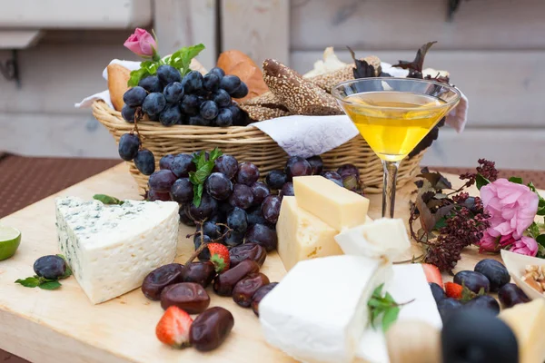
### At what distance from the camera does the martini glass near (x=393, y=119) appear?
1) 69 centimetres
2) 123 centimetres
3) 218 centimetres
1

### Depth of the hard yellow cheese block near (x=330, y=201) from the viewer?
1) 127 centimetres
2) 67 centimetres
2

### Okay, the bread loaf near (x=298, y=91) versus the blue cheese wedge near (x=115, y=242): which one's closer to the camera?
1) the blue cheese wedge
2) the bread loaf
1

